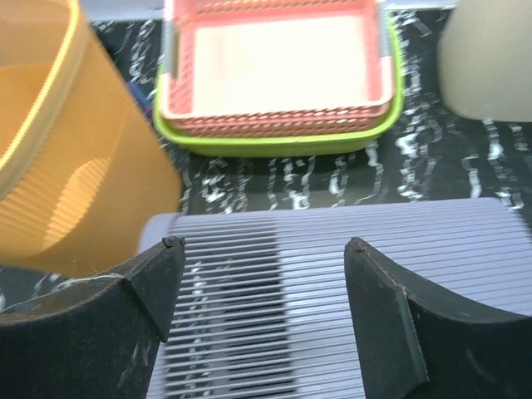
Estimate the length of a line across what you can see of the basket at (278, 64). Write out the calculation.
Actual span ≈ 29.5 cm
Edges: (165, 68), (391, 68)
Apparent span = 391 - 165 = 226 px
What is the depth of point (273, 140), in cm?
47.8
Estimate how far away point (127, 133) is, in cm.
38.1
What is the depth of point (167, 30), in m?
0.49
